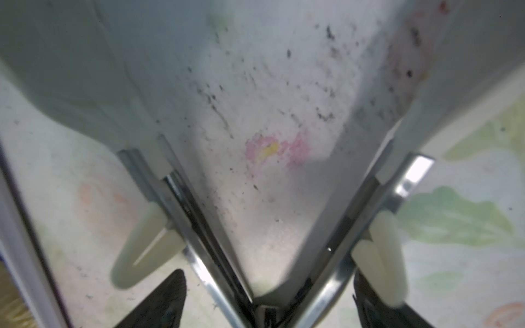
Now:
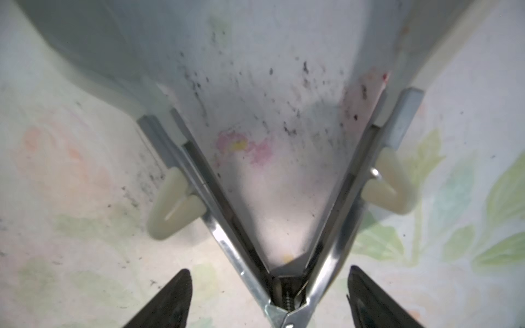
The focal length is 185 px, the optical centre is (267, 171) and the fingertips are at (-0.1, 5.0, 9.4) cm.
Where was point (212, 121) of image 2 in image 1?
[236, 131]
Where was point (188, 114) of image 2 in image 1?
[211, 131]
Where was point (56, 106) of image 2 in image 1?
[94, 159]
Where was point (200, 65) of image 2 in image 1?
[210, 74]
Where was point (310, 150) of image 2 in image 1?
[355, 132]
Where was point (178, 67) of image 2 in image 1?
[189, 85]
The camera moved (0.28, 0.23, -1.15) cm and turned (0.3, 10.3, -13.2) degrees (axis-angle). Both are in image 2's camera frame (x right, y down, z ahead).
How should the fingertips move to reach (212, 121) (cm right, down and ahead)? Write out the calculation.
In image 1: (236, 131)
Lens distortion: small
Without the rotation = (236, 131) rotated by (-0.3, -10.3, 13.2) degrees = (211, 120)
Shift in x = 211 - 212 = -1 px, too small to triangulate
Depth by eye ~ 8.5 cm
Right of the camera = (x - centre x) * depth / focal length = (212 - 267) * 8.5 / 185 = -2.5 cm
Down from the camera = (y - centre y) * depth / focal length = (121 - 171) * 8.5 / 185 = -2.3 cm
From the fingertips = (right, down, depth) - fingertips = (-2.5, -2.3, 8.5) - (-0.1, 5.0, 9.4) = (-2.4, -7.3, -0.9) cm
Between the fingers? no
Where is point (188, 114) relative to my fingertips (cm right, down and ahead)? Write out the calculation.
In image 1: (211, 131)
Lens distortion: small
Without the rotation = (211, 131) rotated by (-0.3, -10.3, 13.2) degrees = (184, 113)
Shift in x = 184 - 188 = -4 px, too small to triangulate
Depth by eye ~ 8.4 cm
Right of the camera ~ -3.6 cm
Down from the camera ~ -2.4 cm
From the fingertips = (right, down, depth) - fingertips = (-3.6, -2.4, 8.4) - (-0.1, 5.0, 9.4) = (-3.5, -7.4, -1.0) cm
Between the fingers? no
